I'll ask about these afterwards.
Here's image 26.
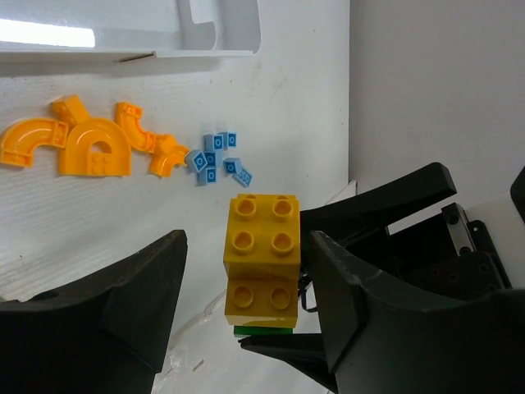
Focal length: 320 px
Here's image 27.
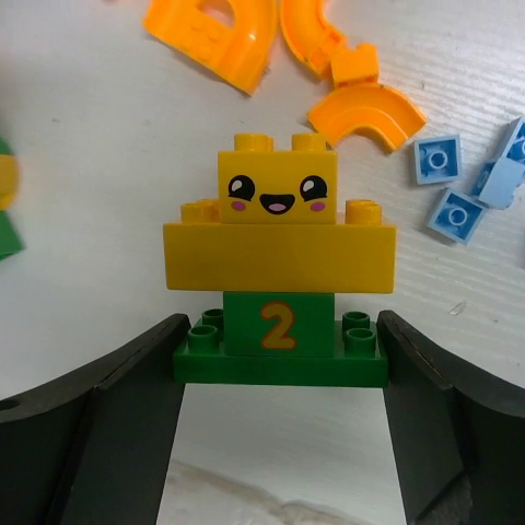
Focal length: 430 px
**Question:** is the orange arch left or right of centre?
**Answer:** right

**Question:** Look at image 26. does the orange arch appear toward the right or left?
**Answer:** left

